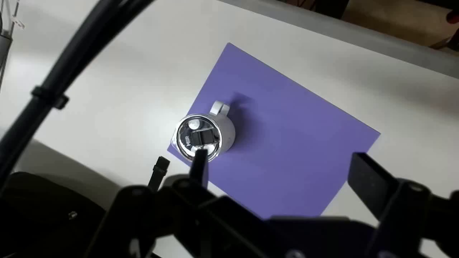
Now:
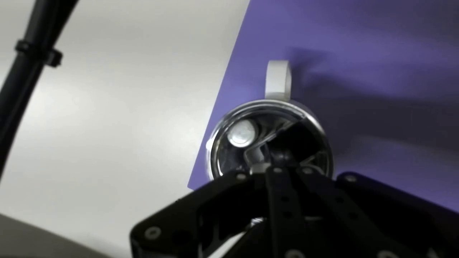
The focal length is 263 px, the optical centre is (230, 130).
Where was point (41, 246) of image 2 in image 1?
[74, 171]
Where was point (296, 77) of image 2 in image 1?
[233, 105]
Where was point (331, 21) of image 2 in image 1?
[253, 84]
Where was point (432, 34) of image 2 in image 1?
[294, 101]
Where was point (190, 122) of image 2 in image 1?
[177, 117]
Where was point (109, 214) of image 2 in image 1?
[121, 158]
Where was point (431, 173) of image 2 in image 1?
[283, 164]
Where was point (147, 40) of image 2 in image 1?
[163, 69]
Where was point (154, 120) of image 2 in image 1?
[158, 112]
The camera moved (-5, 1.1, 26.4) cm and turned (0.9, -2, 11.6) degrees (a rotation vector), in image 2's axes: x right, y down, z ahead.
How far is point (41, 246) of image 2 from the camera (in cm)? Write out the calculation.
In image 1: (74, 171)
Lens distortion: small
With the camera's turn undone = (74, 171) rotated by (-0.9, 2, -11.6) degrees = (97, 204)
Parallax in x = 97 − 41 = 56 px
Pixels from centre = 97 − 230 = -133 px
Depth = (focal length × move right − pixels from centre × move ahead) / parallax = (263 × (-5) − (-133) × 26.4) / 56 = (-1315 − (-3511.2)) / 56 = 2196.2 / 56 = 39.2 cm
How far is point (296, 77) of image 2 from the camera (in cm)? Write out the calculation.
In image 1: (233, 105)
Lens distortion: small
With the camera's turn undone = (233, 105) rotated by (-0.9, 2, -11.6) degrees = (237, 108)
Parallax in x = 237 − 296 = -59 px
Pixels from centre = 237 − 230 = 7 px
Depth = (focal length × move right − pixels from centre × move ahead) / parallax = (263 × (-5) − 7 × 26.4) / (-59) = (-1315 − 184.8) / (-59) = -1499.8 / (-59) = 25.4 cm
